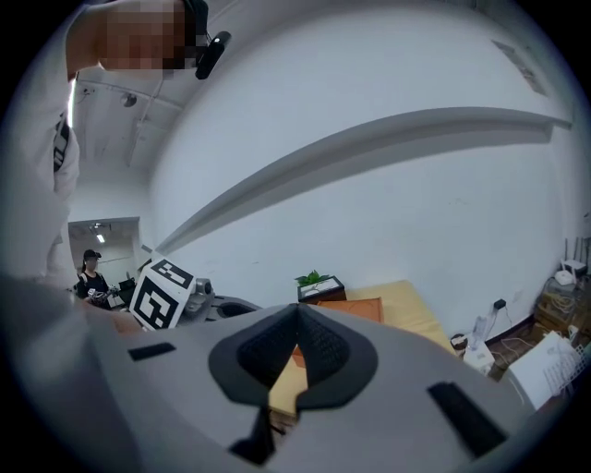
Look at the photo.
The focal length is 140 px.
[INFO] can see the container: Yes.
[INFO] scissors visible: No.
